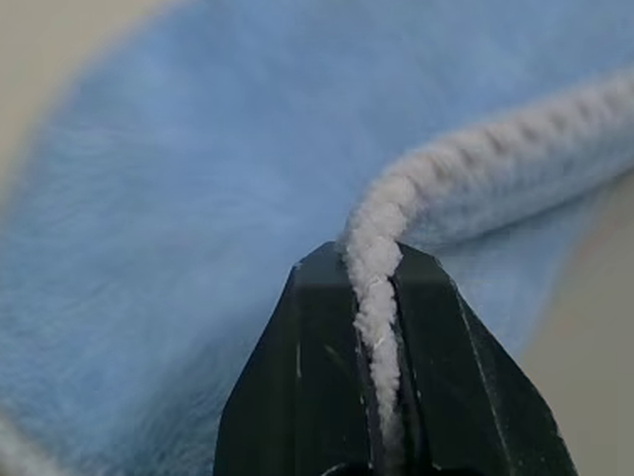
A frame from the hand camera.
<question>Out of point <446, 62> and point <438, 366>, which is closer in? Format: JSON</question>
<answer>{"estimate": "point <438, 366>"}</answer>
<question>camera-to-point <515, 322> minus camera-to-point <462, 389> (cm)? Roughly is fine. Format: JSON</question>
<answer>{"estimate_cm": 5}</answer>
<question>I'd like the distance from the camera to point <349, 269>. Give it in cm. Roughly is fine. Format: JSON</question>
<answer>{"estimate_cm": 8}</answer>
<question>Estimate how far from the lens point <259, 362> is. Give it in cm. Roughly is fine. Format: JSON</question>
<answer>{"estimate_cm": 7}</answer>
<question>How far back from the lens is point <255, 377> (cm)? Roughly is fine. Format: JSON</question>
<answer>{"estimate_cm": 7}</answer>
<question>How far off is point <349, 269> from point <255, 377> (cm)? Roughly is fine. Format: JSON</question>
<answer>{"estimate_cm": 2}</answer>
